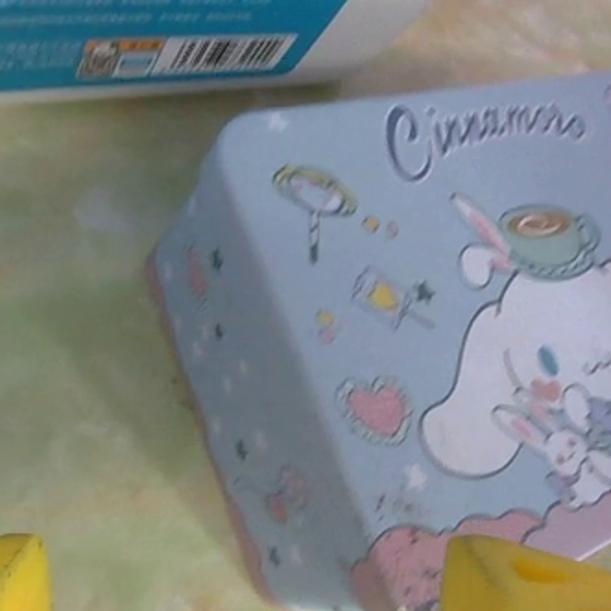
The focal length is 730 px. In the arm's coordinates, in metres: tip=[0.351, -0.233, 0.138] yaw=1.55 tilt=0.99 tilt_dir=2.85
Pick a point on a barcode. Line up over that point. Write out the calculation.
Barcode: at (213, 54)
Where the gripper would land: (73, 575)
Error right in the image ≈ 0.021 m
Error up in the image ≈ 0.159 m
Image right, in the arm's axes = (cos(yaw), sin(yaw)) = (cos(1.55), sin(1.55)) = (0.021, 1.000)
Image up, in the arm's axes = (-sin(yaw), cos(yaw)) = (-1.000, 0.021)
Move = error right * image right + error up * image up = 0.021 * (0.021, 1.000) + 0.159 * (-1.000, 0.021) = (-0.159, 0.024) m
Goal = tip + move = (0.351, -0.233) + (-0.159, 0.024) = (0.192, -0.209) m
Distance to move = sqrt((-0.159)^2 + 0.024^2) = 0.161 m
Lined up to begin with (within 0.02 m)? 0.161 >= 0.02, so no
